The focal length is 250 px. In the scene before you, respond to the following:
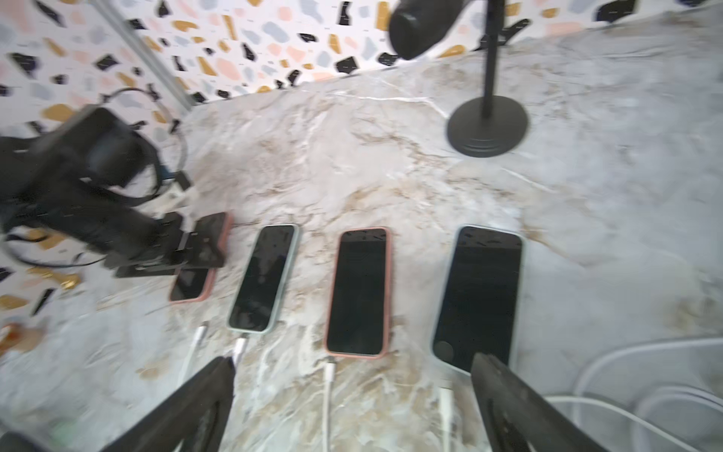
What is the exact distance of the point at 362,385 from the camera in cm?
26.2

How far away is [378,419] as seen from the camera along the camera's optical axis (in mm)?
244

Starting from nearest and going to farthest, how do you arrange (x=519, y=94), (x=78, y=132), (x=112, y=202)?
(x=78, y=132) → (x=112, y=202) → (x=519, y=94)

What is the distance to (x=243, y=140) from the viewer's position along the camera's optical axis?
0.575 metres

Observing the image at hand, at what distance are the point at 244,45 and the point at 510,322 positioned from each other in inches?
29.47

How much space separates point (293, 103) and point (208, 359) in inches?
20.01

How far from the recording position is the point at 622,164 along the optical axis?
0.298 meters

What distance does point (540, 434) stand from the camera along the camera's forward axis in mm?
64

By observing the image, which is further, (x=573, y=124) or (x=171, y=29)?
(x=171, y=29)

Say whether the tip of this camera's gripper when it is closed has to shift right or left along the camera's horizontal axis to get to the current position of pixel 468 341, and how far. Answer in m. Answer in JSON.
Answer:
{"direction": "right", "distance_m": 0.108}

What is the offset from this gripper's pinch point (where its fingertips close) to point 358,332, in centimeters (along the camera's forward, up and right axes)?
(18.6, -6.0, 0.2)

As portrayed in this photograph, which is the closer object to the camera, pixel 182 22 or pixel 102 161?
pixel 102 161

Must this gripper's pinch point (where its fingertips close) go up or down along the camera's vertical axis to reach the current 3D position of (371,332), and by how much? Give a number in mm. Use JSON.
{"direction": "down", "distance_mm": 59}

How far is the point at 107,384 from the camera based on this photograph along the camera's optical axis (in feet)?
1.165

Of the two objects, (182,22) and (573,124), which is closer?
(573,124)

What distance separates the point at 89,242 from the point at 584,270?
0.525 m

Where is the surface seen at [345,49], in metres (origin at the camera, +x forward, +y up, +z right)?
(0.575, 0.370, -0.023)

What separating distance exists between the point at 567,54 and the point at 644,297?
38.0 centimetres

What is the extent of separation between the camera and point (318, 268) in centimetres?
34.9

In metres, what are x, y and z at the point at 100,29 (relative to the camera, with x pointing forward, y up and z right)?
(0.591, 0.425, -0.599)

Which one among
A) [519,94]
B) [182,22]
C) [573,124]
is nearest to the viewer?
[573,124]

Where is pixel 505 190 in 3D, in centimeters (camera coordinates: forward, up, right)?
(32.5, 4.0, 19.1)

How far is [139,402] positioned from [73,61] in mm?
684

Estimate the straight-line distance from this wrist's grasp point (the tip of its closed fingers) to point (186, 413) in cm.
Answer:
5.4

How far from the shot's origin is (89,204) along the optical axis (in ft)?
0.864

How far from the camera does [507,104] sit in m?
0.373

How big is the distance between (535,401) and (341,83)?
61.9cm
